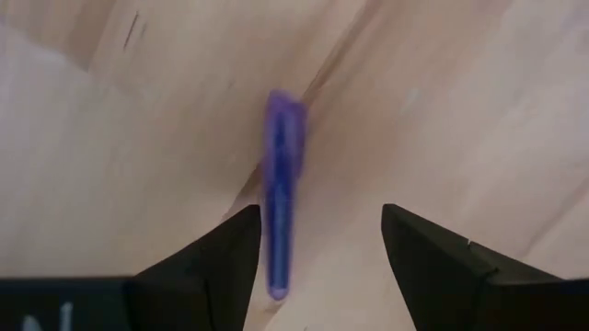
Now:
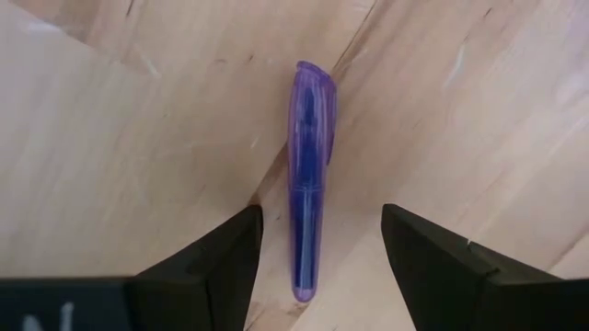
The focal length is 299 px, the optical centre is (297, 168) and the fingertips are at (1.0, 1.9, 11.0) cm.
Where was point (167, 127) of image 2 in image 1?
[156, 143]
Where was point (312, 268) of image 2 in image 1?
[285, 268]
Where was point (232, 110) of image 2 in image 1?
[214, 130]
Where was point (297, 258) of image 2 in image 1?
[272, 260]
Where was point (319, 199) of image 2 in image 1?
[292, 208]
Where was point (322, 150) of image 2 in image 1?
[293, 167]
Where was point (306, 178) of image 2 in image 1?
[279, 190]
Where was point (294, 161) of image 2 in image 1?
[268, 176]
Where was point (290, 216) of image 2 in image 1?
[266, 223]
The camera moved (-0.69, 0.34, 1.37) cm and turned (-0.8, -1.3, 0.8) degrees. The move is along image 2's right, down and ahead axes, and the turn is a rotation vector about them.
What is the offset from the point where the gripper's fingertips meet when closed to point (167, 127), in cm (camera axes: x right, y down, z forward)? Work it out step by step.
Same point in image 1: (156, 143)
Lens distortion: small, but the shift is too small to rely on once the turn is undone
Estimated depth ≈ 9.1 cm
Right of the camera = (x − centre x) × depth ÷ focal length = (167 − 297) × 9.1 ÷ 299 = -4.0 cm
Down from the camera = (y − centre y) × depth ÷ focal length = (127 − 168) × 9.1 ÷ 299 = -1.2 cm
From the fingertips = (right, down, depth) − fingertips = (-4.0, -1.2, 9.1) − (1.0, 1.9, 11.0) = (-5.0, -3.1, -1.9) cm
Between the fingers? no
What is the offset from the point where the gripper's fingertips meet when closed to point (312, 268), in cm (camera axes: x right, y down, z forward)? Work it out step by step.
Same point in image 1: (285, 268)
Lens distortion: small
With the camera's turn undone = (285, 268) rotated by (0.8, 1.3, -0.8) degrees = (293, 263)
Parallax in x = 293 − 312 = -19 px
Pixels from centre = 293 − 297 = -4 px
Depth = (focal length × move right − pixels from centre × move ahead) ÷ parallax = (299 × (-0.69) − (-4) × 1.37) ÷ (-19) = (-206.31 − (-5.48)) ÷ (-19) = -200.83 ÷ (-19) = 10.6 cm
Right of the camera = (x − centre x) × depth ÷ focal length = (312 − 297) × 10.6 ÷ 299 = 0.5 cm
Down from the camera = (y − centre y) × depth ÷ focal length = (268 − 168) × 10.6 ÷ 299 = 3.5 cm
From the fingertips = (right, down, depth) − fingertips = (0.5, 3.5, 10.6) − (1.0, 1.9, 11.0) = (-0.5, 1.6, -0.4) cm
Between the fingers? maybe
